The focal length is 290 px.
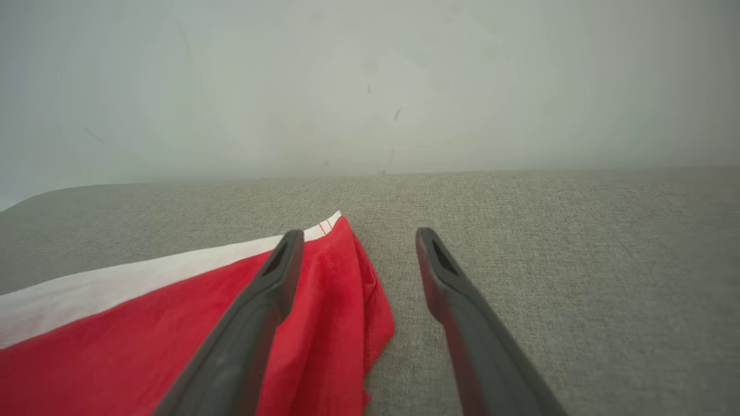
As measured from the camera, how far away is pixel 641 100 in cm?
28.8

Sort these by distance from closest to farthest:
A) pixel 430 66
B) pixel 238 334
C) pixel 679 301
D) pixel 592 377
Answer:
pixel 238 334, pixel 592 377, pixel 679 301, pixel 430 66

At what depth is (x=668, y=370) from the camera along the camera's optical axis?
0.116 metres

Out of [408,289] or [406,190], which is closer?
[408,289]

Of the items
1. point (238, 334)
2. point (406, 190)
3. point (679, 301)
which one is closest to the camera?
point (238, 334)

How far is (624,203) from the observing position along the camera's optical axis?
0.667ft

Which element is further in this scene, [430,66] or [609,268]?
[430,66]

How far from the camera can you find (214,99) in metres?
0.379

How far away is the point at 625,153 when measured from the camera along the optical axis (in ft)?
1.074

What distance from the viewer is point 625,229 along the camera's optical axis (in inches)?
7.20

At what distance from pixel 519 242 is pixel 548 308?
48 millimetres

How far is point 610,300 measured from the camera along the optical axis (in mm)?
145

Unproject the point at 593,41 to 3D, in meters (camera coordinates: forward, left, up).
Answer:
(0.265, -0.216, 0.160)

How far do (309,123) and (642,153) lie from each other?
40.8 cm

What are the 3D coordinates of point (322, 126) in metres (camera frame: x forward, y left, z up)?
(0.378, 0.063, 0.107)

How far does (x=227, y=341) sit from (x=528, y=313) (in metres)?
0.140

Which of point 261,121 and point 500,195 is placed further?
point 261,121

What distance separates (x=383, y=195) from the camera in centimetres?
24.1

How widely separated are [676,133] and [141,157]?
74.9 centimetres

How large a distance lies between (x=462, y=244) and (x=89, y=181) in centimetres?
70.9

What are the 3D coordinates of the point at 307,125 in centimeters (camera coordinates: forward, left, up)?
(38.0, 8.3, 10.9)

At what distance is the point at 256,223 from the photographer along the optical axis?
225 millimetres

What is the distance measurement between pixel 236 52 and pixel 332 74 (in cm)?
11.8
